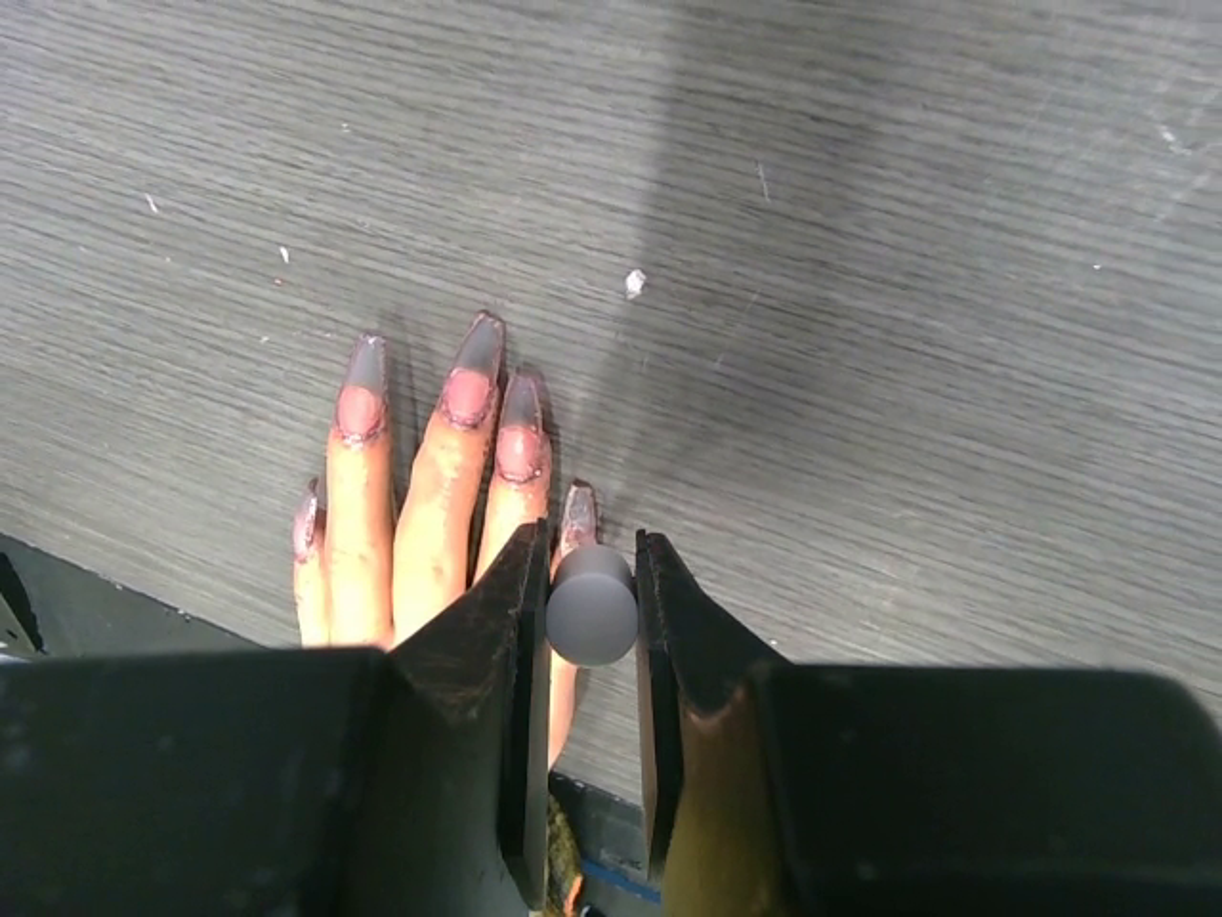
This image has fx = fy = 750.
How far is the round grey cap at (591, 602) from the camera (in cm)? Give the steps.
Physical size ≈ 2.0 cm
Edges: (591, 545), (591, 665)
Size in pixels = 665 - 545 = 120 px
Distance = focal length × physical size / size in pixels = 750 × 2.0 / 120 = 12.5 cm
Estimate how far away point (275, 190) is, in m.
0.151
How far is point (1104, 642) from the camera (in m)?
0.149
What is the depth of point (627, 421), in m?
0.156
